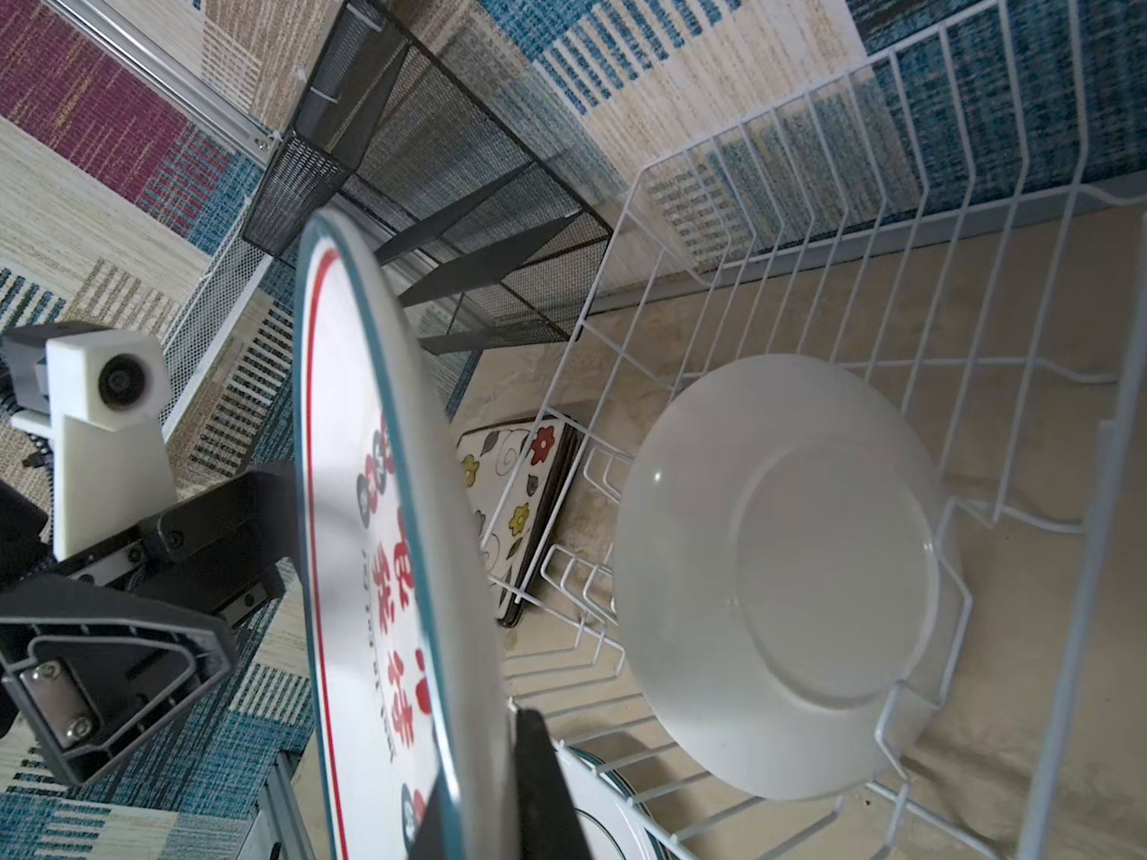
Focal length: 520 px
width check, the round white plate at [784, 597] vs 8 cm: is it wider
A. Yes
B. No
A.
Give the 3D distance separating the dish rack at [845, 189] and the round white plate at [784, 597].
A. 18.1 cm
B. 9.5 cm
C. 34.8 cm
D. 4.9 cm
C.
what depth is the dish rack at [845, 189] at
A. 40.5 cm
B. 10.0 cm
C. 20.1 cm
A.
